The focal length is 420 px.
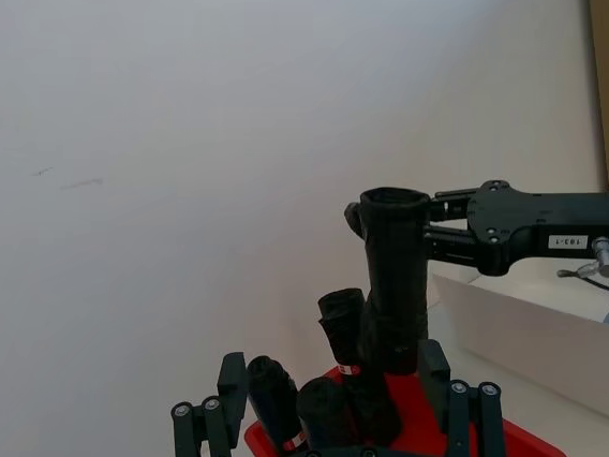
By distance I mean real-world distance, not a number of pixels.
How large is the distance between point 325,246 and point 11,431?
0.39 metres

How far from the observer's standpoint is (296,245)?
54.4 centimetres

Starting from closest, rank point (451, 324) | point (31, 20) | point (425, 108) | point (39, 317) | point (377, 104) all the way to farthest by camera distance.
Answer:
point (31, 20) → point (39, 317) → point (451, 324) → point (377, 104) → point (425, 108)

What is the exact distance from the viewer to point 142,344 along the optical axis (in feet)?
1.55

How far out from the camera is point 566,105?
75.6 centimetres

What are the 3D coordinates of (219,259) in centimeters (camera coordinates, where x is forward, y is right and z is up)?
(50.1, -10.0, -3.6)

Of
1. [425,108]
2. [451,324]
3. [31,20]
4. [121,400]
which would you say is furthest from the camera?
[425,108]

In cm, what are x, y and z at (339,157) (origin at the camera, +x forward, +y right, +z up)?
(55.8, 4.6, 9.4)

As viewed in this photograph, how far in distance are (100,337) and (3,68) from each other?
0.909 ft

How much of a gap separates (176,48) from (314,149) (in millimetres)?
198

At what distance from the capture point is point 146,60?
1.449 ft

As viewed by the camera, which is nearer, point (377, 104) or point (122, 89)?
point (122, 89)

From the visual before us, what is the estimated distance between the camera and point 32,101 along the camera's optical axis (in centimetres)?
40.2

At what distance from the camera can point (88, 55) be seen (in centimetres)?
41.8

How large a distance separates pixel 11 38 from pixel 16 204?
0.15 m

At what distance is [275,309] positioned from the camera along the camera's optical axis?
0.54 m

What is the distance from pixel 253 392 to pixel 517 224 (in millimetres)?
239

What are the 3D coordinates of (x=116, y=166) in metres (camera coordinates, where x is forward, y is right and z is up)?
(0.441, -0.195, 0.064)

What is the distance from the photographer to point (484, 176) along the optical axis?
68.1cm

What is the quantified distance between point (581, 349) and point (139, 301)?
1.441 feet

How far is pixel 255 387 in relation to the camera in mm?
349

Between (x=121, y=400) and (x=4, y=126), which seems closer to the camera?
(x=4, y=126)

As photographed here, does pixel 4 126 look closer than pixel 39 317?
Yes
